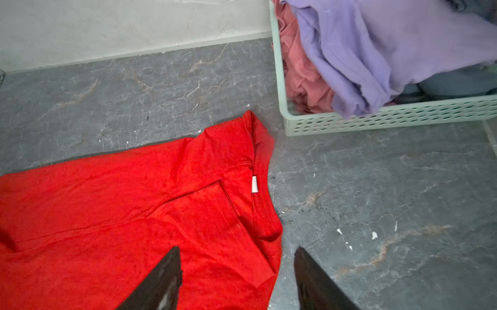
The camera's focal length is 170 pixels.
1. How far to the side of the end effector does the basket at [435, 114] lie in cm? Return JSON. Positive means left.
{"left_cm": -28.9}
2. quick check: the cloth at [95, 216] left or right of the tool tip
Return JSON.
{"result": "left"}
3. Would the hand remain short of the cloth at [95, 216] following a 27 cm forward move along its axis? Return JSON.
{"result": false}
